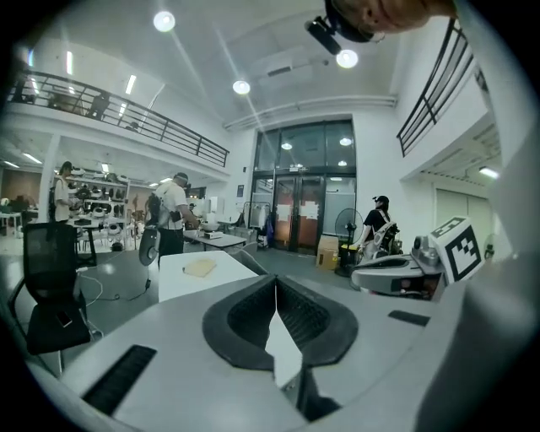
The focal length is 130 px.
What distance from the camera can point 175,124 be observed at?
265.5 centimetres

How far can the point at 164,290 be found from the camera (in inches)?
18.08

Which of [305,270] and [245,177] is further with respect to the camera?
[245,177]

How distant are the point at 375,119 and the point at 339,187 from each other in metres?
2.323

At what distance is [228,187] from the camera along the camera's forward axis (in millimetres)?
4470

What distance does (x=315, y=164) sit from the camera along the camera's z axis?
11.627 ft

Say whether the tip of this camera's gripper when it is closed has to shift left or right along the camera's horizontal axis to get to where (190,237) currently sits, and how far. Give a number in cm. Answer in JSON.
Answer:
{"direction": "left", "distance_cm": 126.8}

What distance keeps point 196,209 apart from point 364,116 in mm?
6270

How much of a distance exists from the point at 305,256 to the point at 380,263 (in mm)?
3400

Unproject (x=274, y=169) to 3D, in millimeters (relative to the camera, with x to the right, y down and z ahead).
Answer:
(69, -1525, 4067)

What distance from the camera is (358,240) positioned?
2665mm

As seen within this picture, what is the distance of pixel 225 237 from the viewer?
193.3 centimetres

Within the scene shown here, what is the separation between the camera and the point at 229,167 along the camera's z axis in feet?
14.855

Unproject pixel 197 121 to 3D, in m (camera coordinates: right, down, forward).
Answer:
(-2.452, -3.032, 3.214)

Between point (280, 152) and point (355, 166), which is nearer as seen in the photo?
point (355, 166)

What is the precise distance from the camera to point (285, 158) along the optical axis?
395.1 centimetres

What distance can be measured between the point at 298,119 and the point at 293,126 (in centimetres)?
38.2

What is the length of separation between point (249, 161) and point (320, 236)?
3357 mm

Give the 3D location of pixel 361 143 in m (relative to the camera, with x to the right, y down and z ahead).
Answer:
(2.377, -1.930, 2.716)

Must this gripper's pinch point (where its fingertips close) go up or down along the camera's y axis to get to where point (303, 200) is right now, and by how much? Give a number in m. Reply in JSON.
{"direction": "up", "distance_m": 0.485}

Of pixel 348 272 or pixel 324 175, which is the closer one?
pixel 348 272

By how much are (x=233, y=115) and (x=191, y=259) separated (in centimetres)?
495.6

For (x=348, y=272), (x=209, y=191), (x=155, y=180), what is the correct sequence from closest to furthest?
(x=348, y=272) → (x=155, y=180) → (x=209, y=191)

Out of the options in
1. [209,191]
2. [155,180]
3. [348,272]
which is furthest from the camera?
[209,191]

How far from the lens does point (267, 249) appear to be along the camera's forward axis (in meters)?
3.782

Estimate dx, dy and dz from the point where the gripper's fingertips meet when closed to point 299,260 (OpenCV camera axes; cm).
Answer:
(69.5, 111.2, 300.8)

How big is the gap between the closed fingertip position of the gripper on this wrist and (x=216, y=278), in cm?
76.3
